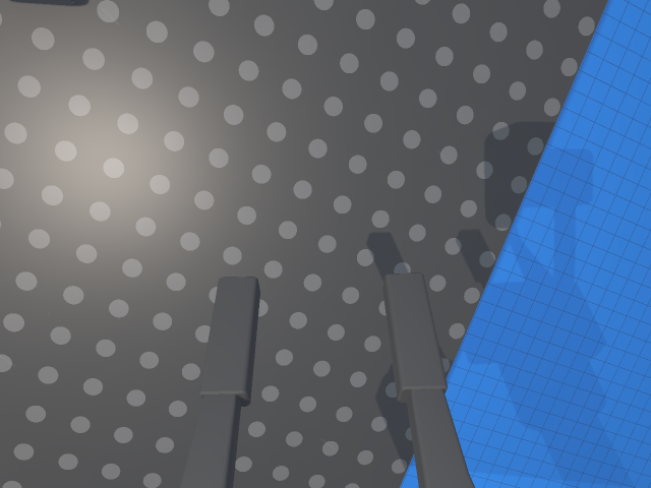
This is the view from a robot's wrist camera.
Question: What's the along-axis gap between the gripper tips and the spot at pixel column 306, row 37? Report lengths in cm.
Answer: 19.1 centimeters

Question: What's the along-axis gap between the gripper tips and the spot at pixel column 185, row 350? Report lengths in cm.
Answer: 6.4 centimeters

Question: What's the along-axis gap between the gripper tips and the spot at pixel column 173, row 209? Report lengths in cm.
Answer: 12.0 centimeters

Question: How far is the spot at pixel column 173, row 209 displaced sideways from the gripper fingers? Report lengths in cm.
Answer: 8.9 centimeters left

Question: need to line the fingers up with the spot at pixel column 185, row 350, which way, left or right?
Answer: Left

